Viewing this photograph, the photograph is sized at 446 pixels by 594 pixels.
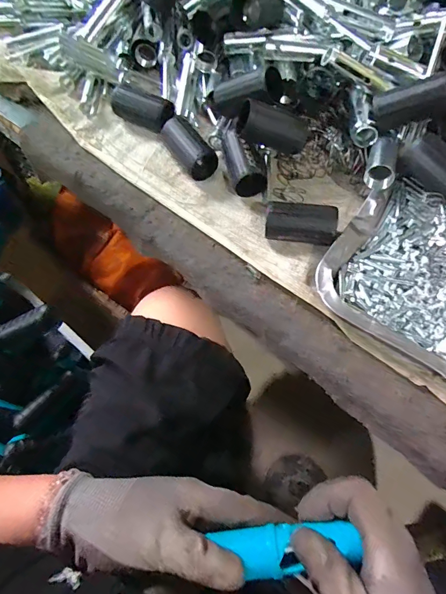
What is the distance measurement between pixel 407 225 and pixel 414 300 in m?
0.08

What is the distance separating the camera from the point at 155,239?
36.2 cm

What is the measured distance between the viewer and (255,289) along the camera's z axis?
32.6 cm

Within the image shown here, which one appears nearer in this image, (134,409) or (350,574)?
(350,574)

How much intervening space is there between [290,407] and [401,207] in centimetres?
56.9

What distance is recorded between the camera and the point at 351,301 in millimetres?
307

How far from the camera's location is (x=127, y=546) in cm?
24.1

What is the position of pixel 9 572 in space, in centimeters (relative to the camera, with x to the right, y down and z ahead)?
(-12.6, 16.3, 22.1)

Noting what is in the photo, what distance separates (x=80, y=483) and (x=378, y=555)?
0.21m

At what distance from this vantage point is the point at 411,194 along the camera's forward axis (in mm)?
347

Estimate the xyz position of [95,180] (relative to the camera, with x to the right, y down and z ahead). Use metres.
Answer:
(-0.131, -0.120, 0.385)

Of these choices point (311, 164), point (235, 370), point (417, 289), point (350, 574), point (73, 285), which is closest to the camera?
point (350, 574)

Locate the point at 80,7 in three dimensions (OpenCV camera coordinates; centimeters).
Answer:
(-17.3, -35.3, 45.6)

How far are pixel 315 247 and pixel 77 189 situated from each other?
0.852 feet

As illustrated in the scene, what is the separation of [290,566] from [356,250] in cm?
24.5

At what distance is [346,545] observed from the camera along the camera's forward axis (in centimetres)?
24.5

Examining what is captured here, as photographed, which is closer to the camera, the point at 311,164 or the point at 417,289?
the point at 417,289

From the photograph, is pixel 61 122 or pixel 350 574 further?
pixel 61 122

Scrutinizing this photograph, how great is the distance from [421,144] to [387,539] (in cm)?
30.1

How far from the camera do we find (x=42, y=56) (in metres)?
0.45

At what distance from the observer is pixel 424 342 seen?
0.952 ft

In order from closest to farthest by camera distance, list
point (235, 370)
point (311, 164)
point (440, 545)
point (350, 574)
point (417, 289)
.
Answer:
point (350, 574), point (417, 289), point (311, 164), point (235, 370), point (440, 545)

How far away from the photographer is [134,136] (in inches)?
16.23
